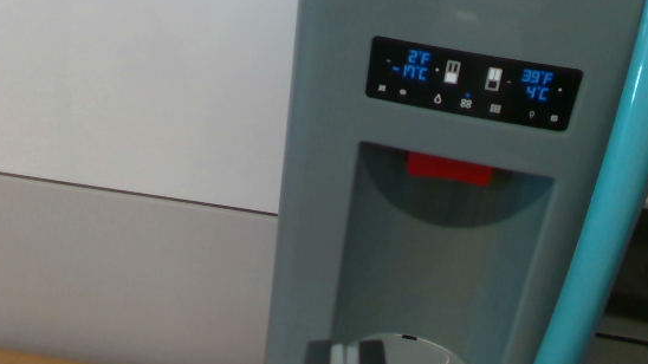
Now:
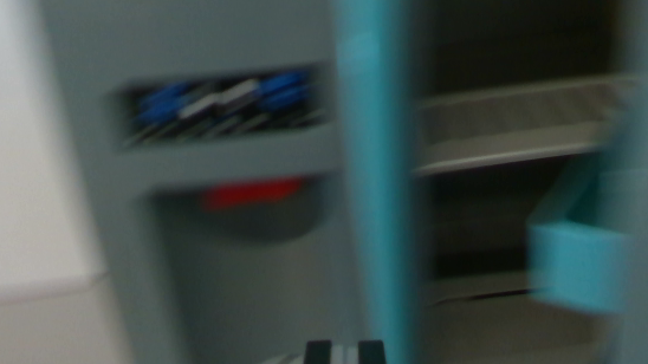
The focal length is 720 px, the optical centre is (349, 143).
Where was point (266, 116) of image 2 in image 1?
[502, 106]
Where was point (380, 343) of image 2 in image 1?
on the gripper
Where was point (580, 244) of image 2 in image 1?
out of view
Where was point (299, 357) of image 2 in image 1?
[426, 348]
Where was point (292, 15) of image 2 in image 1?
[577, 15]
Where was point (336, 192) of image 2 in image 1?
[541, 198]
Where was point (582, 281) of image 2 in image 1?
out of view
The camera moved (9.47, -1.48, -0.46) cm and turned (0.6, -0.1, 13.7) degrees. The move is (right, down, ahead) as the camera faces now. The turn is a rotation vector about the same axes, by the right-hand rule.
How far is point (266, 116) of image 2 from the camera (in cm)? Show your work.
Match in image 1: (502, 106)
Lens distortion: small
With the camera's turn undone = (502, 106) rotated by (-0.6, 0.1, -13.7) degrees = (491, 78)
Shift in x = 491 - 266 = 225 px
Pixels from centre = 491 - 349 = 142 px
Depth = (focal length × move right - pixels from centre × move ahead) / shift = (720 × 9.47 - 142 × (-0.46)) / 225 = (6818.4 - (-65.32)) / 225 = 6883.72 / 225 = 30.6 cm
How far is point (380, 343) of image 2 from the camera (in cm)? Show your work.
Match in image 1: it moves with the camera, so can't triangulate
Estimated depth ≈ 14.5 cm
